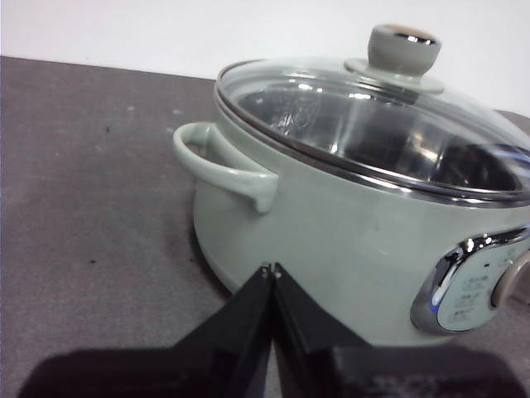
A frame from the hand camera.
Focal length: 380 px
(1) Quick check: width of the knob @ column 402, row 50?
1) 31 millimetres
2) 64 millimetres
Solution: 1
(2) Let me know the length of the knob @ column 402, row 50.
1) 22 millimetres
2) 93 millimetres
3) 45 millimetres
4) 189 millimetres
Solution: 3
